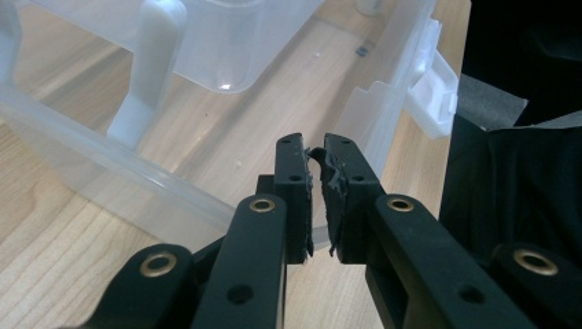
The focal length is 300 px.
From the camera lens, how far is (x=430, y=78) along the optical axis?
0.703 feet

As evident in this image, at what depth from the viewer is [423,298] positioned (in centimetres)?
5.2

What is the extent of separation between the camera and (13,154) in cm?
19.5

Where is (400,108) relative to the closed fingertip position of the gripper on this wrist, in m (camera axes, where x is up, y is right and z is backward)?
(0.036, 0.046, -0.037)

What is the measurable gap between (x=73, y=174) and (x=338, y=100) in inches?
8.54

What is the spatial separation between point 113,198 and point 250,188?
8.6cm

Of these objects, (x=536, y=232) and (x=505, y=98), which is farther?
(x=505, y=98)

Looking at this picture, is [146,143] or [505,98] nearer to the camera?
[146,143]

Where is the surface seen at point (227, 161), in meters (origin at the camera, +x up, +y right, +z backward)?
(0.003, -0.048, -0.224)

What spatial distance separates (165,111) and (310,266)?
0.164 m

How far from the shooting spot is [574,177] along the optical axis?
0.247 metres

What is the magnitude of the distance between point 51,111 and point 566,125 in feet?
1.602

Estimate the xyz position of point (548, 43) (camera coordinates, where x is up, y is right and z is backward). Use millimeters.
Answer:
(155, 327, -376)

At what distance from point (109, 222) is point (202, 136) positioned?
0.088m

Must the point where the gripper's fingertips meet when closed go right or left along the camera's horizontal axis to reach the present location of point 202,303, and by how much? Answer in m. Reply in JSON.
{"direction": "left", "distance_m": 0.024}

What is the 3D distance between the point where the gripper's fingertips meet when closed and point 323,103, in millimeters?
179

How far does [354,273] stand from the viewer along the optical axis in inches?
7.78

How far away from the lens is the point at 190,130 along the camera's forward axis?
233mm

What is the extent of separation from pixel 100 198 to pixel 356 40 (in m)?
0.306

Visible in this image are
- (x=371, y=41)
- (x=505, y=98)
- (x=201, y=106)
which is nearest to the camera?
(x=201, y=106)

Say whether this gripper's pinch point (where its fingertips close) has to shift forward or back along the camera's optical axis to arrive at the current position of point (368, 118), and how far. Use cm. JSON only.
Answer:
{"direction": "forward", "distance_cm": 3.6}

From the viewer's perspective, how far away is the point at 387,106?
0.494ft

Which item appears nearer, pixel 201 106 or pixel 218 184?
pixel 218 184

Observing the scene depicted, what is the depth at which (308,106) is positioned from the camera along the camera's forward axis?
0.274m

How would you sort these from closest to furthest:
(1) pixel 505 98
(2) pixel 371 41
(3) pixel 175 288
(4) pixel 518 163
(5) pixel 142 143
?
(3) pixel 175 288, (5) pixel 142 143, (4) pixel 518 163, (2) pixel 371 41, (1) pixel 505 98

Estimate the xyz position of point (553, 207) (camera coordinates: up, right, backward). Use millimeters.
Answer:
(-34, 210, -237)

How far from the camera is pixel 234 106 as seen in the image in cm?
25.6
